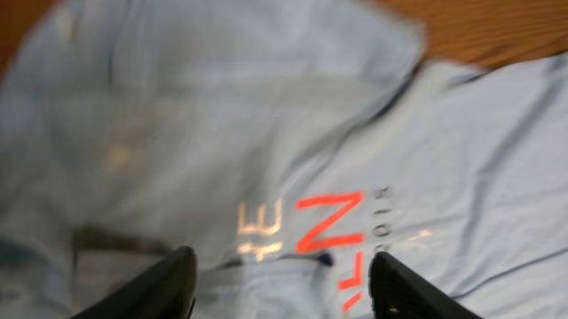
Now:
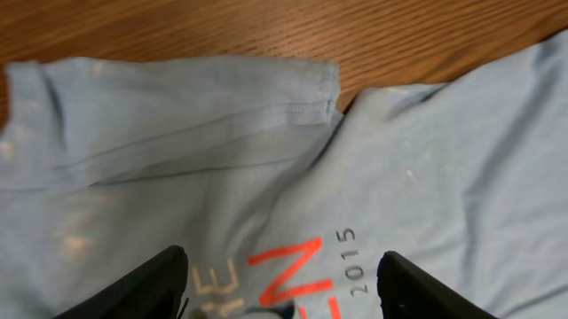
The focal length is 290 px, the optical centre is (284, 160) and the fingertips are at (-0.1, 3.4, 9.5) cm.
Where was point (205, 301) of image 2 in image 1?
[244, 242]
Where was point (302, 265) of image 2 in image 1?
[341, 216]
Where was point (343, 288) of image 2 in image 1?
[369, 244]
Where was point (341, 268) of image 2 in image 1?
[372, 225]
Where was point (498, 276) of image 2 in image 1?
[485, 248]
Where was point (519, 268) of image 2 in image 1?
[500, 245]
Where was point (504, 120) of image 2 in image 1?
[516, 115]
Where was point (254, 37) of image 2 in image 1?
out of view
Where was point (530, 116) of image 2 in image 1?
[535, 117]
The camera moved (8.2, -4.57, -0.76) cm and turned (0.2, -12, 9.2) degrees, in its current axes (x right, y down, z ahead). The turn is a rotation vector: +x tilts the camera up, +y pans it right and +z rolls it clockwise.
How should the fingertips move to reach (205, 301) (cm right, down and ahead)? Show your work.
In image 1: (244, 242)
Lens distortion: small
With the camera's turn undone = (244, 242) rotated by (-0.2, 12, -9.2) degrees = (318, 243)
Shift in x = 318 - 205 = 113 px
Pixels from centre = 318 - 284 = 34 px
Depth = (focal length * move right - pixels from centre * move ahead) / shift = (290 * 8.2 - 34 * (-0.76)) / 113 = (2378 - (-25.84)) / 113 = 2403.84 / 113 = 21.3 cm
Right of the camera ~ -5.9 cm
Down from the camera ~ 10.5 cm
Offset = (right, down, depth) - fingertips = (-5.9, 10.5, 21.3) - (-0.1, 3.4, 9.5) = (-5.8, 7.1, 11.8) cm
Would the fingertips close on that exact spot? no
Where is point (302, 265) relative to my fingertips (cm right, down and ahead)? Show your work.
In image 1: (341, 216)
Lens distortion: small
With the camera's turn undone = (341, 216) rotated by (-0.2, 12, -9.2) degrees = (417, 205)
Shift in x = 417 - 302 = 115 px
Pixels from centre = 417 - 284 = 133 px
Depth = (focal length * move right - pixels from centre * move ahead) / shift = (290 * 8.2 - 133 * (-0.76)) / 115 = (2378 - (-101.08)) / 115 = 2479.08 / 115 = 21.6 cm
Right of the camera = (x - centre x) * depth / focal length = (302 - 284) * 21.6 / 290 = 1.3 cm
Down from the camera = (y - centre y) * depth / focal length = (265 - 160) * 21.6 / 290 = 7.8 cm
Offset = (right, down, depth) - fingertips = (1.3, 7.8, 21.6) - (-0.1, 3.4, 9.5) = (1.4, 4.4, 12.1) cm
Would the fingertips close on that exact spot? no
